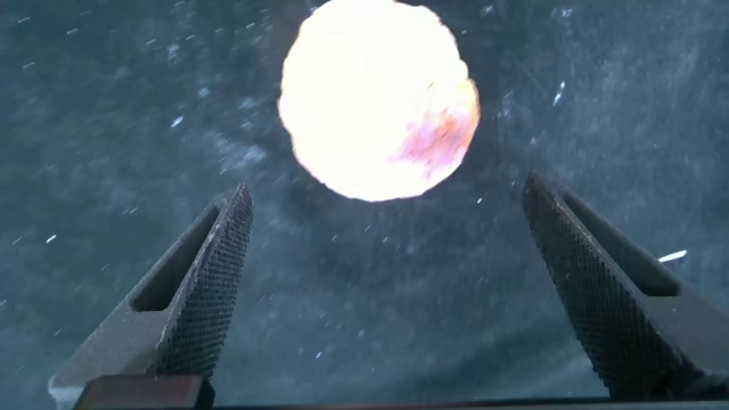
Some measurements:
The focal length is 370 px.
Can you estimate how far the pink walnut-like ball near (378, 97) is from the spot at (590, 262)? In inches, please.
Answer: Around 2.9 inches, point to point.
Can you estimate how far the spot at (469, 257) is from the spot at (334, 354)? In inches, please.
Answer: Around 3.8 inches, point to point.
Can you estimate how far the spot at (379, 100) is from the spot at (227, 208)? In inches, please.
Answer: Around 2.3 inches, point to point.
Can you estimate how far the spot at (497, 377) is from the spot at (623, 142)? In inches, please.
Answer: Around 6.4 inches, point to point.
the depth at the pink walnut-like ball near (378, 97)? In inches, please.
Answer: 4.6 inches.
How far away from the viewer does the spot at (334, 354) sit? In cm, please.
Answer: That's 21.2 centimeters.
